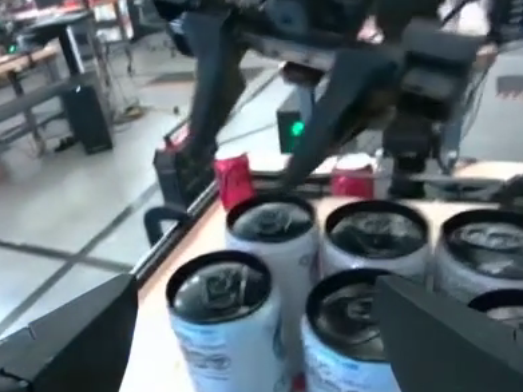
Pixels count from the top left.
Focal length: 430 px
Q1. From which side of the photo should a sideways-moving cover start so that the silver can located at [503, 250] stays visible longer than the white cylindrical can located at [375, 229], right or left?
A1. left

Q2. If this photo were rotated a quarter turn anticlockwise, which part would the white cylindrical can located at [375, 229] end up in, top or bottom?
A2. top

